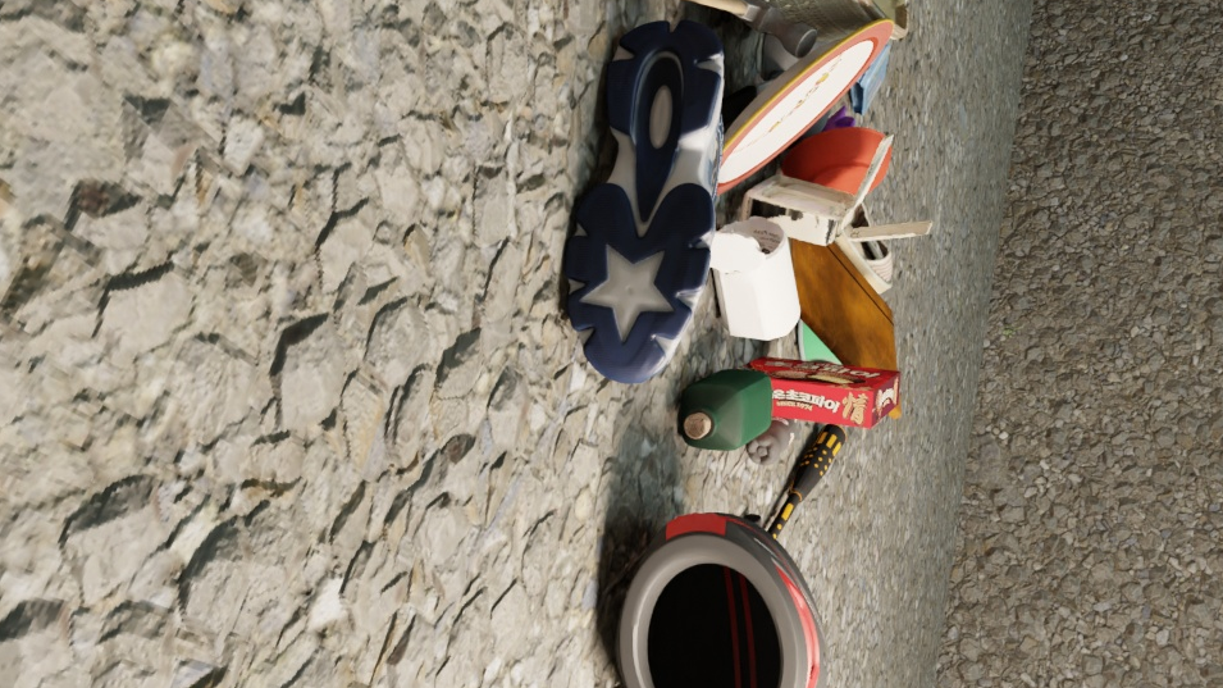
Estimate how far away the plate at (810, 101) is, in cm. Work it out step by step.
Edges: (720, 161), (892, 22)
Actual span: about 19.4 cm
Span in the image = sqrt((892 - 720)^2 + (161 - 22)^2) = 221 px
Focal length: about 1180 px
Distance from the camera = focal length * actual span / span in the image = 1180 * 19.4 / 221 = 103.6 cm
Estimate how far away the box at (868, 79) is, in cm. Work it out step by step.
Edges: (890, 42), (854, 113)
Actual span: about 10.0 cm
Span in the image = sqrt((890 - 854)^2 + (113 - 42)^2) = 80 px
Distance from the camera = focal length * actual span / span in the image = 1180 * 10.0 / 80 = 147.5 cm
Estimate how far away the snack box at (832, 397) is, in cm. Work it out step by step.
Edges: (747, 366), (900, 383)
Actual span: about 15.6 cm
Span in the image = sqrt((900 - 747)^2 + (383 - 366)^2) = 154 px
Distance from the camera = focal length * actual span / span in the image = 1180 * 15.6 / 154 = 119.5 cm
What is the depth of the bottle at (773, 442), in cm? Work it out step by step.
Edges: (754, 462), (794, 423)
Actual span: about 6.2 cm
Span in the image = sqrt((794 - 754)^2 + (462 - 423)^2) = 56 px
Distance from the camera = focal length * actual span / span in the image = 1180 * 6.2 / 56 = 130.6 cm
